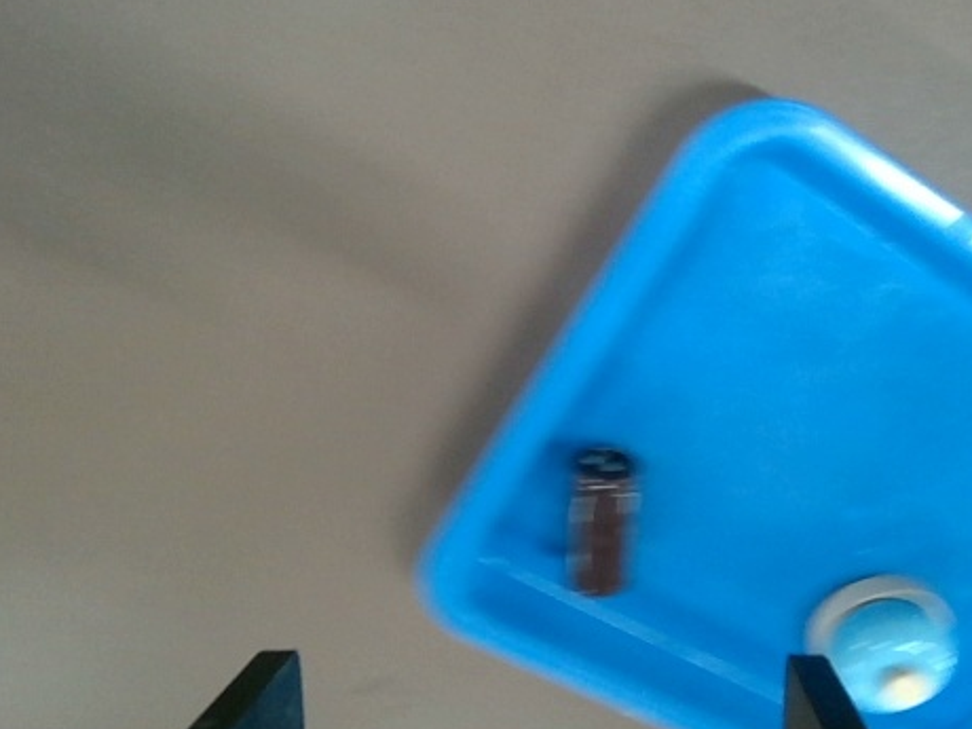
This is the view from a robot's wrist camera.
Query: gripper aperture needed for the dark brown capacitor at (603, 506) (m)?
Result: 0.025 meters.
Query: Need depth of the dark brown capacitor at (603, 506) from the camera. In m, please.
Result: 0.339 meters.
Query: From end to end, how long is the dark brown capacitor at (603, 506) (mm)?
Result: 63 millimeters.
